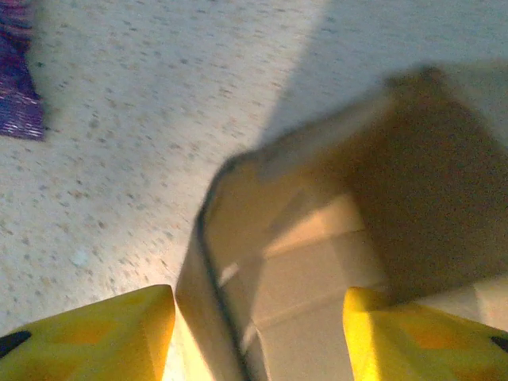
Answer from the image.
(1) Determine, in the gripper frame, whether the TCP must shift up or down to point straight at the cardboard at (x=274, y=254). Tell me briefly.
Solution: Shift down.
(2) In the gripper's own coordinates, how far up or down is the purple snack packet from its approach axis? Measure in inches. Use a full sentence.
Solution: According to the wrist camera, the purple snack packet sits relative to the claw's center line at 1.8 inches up.
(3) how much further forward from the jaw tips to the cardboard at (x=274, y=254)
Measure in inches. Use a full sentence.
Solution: Counting only the direction the gripper points, the cardboard is ahead of the jaw tips by 3.3 inches.
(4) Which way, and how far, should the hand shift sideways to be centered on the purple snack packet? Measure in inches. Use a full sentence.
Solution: Laterally, the purple snack packet lies away from the gripper tips by 4.5 inches left.
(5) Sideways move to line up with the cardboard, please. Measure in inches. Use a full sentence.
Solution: With respect to the gripper tips, the lateral displacement of the cardboard is 0.4 inches right.
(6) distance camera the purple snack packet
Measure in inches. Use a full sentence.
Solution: The camera is separated from the purple snack packet by 5.7 inches.
